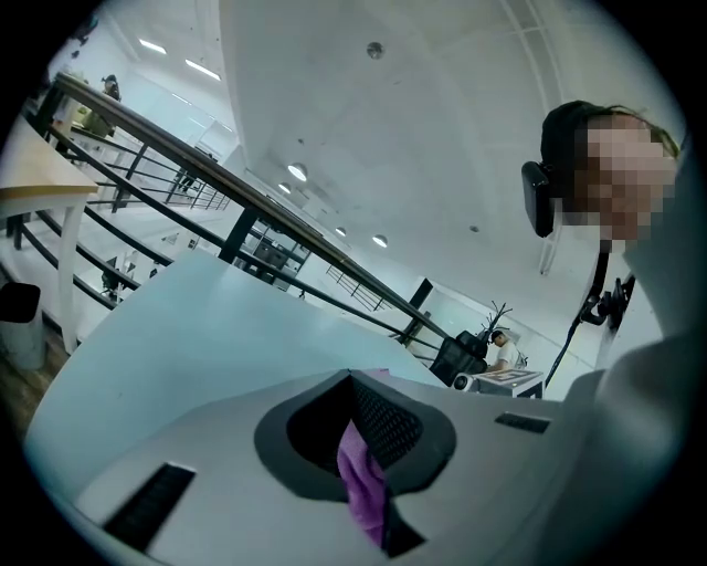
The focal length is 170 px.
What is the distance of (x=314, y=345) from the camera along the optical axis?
417 mm

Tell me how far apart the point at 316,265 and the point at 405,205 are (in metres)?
4.77

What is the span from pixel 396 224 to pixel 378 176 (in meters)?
1.51

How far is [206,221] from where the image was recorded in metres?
3.67

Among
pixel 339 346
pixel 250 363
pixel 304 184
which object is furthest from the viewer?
pixel 304 184

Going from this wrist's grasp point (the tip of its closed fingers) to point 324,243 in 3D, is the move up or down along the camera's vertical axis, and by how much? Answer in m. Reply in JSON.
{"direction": "up", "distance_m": 0.223}

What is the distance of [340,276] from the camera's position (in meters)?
7.23

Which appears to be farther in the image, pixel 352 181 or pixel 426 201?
pixel 352 181

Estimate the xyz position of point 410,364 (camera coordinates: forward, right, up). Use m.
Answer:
(0.797, 0.293, -0.431)

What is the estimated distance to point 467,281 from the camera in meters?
4.42

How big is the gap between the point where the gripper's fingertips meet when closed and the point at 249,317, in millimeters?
327

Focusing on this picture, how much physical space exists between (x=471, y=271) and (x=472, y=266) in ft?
0.62

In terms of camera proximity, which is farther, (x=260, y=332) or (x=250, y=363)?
(x=260, y=332)

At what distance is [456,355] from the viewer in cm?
152.5

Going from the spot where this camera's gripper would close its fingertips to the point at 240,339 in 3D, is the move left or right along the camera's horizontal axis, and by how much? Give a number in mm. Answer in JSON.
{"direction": "left", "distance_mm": 210}

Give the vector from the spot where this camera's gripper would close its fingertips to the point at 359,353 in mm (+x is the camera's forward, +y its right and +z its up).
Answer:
(447, 10, -197)

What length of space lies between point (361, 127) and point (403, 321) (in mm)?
3977

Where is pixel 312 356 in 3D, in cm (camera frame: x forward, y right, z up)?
(36.3, -9.9, -17.4)

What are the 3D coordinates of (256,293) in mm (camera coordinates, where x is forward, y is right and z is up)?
(458, -293, -34)

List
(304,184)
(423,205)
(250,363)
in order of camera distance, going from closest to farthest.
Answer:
(250,363) < (423,205) < (304,184)

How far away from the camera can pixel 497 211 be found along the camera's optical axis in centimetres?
243.7

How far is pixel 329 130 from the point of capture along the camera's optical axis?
2789 mm

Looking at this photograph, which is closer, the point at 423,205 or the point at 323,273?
the point at 423,205

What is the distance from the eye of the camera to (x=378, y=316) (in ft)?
11.60

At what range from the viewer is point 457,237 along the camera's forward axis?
3.59 meters

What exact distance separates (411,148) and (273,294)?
3.39 metres

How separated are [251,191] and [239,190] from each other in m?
0.04
